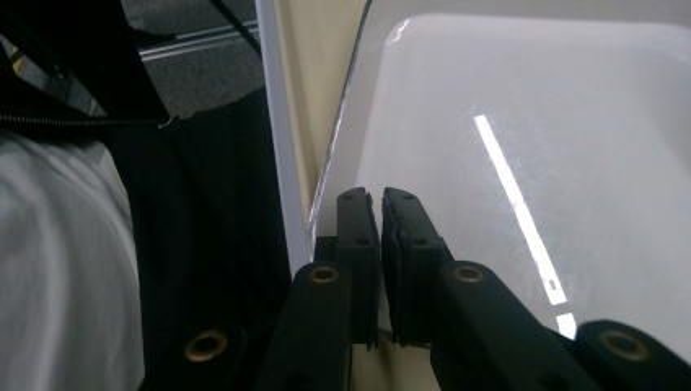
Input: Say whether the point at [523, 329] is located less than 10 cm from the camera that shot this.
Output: Yes
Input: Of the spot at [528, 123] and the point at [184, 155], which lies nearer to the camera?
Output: The spot at [528, 123]
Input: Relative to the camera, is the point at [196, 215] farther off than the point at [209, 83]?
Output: No
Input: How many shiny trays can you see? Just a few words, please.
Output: Just one tray
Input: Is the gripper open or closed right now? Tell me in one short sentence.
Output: The gripper is nearly closed, with only a narrow gap between its fingers.
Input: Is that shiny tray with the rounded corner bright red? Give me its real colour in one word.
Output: White
